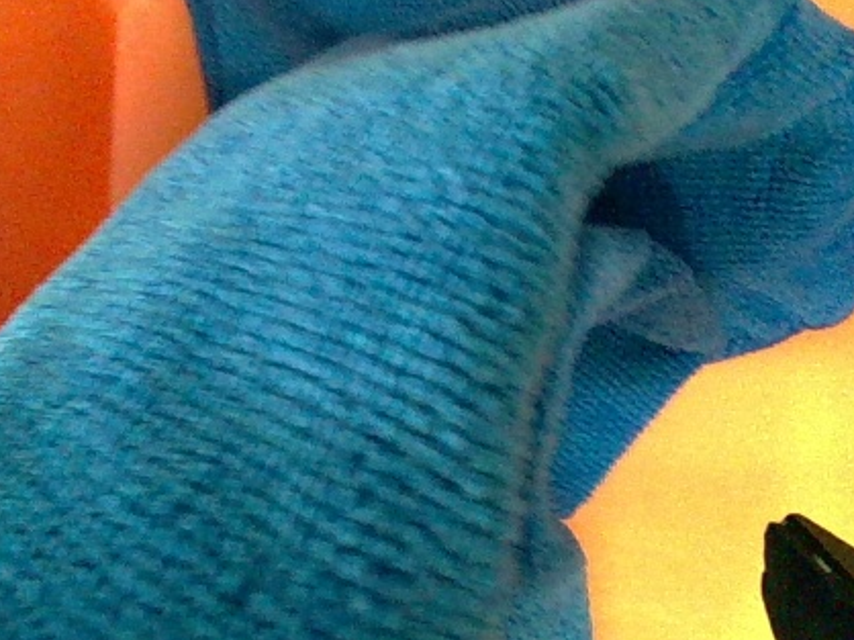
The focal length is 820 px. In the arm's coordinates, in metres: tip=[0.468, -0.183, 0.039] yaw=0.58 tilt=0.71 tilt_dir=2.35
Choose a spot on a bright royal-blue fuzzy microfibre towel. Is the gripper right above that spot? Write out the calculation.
Bright royal-blue fuzzy microfibre towel: pixel (307, 469)
Spot straight below the gripper: (447, 515)
Gap right in the picture ≈ -0.005 m
Gap up in the picture ≈ 0.007 m
Picture right, in the arm's axes = (cos(yaw), sin(yaw)) = (cos(0.58), sin(0.58)) = (0.836, 0.548)
Picture up, in the arm's axes = (-sin(yaw), cos(yaw)) = (-0.548, 0.836)
Move = gap right × picture right + gap up × picture up = -0.005 × (0.836, 0.548) + 0.007 × (-0.548, 0.836) = (-0.008, 0.003) m
New position = tip + move = (0.468, -0.183) + (-0.008, 0.003) = (0.460, -0.180) m
Distance to move = √((-0.008)² + 0.003²) = 0.009 m
Lined up (within 0.02 m)? 0.009 < 0.02, so yes
